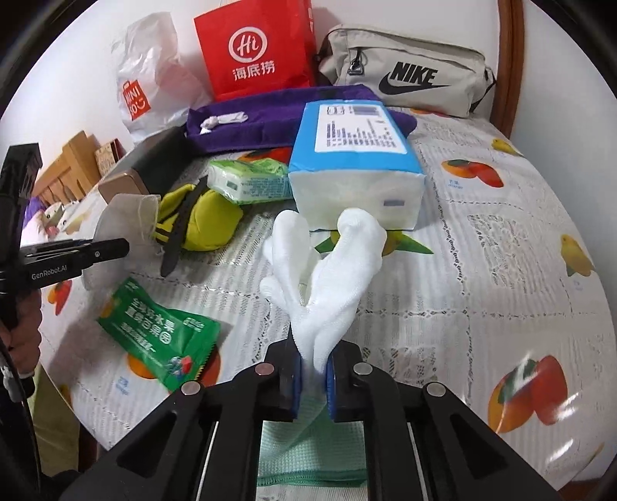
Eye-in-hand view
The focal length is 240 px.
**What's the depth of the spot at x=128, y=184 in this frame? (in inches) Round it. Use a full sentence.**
Seen from the camera, the spot at x=128, y=184 lies at a depth of 8 in.

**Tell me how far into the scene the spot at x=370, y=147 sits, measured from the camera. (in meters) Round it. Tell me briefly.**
The spot at x=370, y=147 is at a depth of 0.15 m.

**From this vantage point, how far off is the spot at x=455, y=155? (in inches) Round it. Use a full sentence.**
From the viewpoint of this photo, the spot at x=455, y=155 is 10 in away.

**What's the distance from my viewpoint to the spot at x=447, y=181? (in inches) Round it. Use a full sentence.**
In camera coordinates, the spot at x=447, y=181 has a depth of 8 in.

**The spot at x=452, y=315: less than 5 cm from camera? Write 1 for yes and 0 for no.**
0

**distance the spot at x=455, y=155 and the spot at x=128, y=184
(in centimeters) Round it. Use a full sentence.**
The direct distance between the spot at x=455, y=155 and the spot at x=128, y=184 works out to 39 cm.

